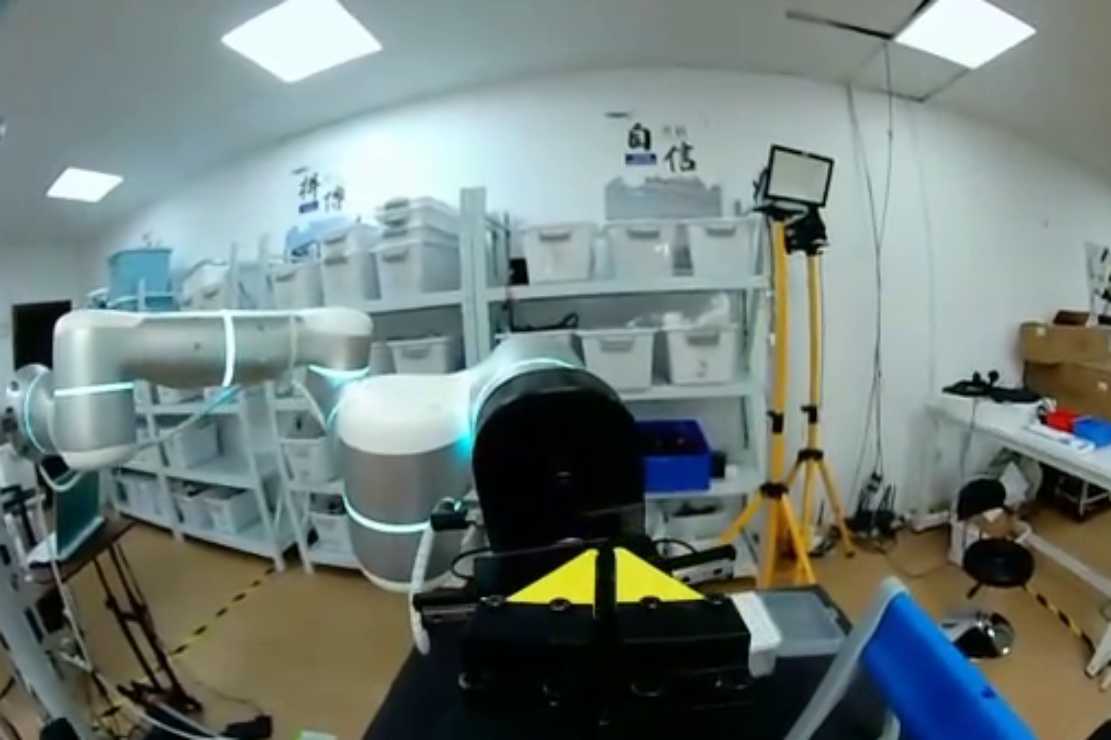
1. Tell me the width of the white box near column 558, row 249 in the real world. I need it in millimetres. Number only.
257
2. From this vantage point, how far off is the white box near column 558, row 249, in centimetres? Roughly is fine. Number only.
173
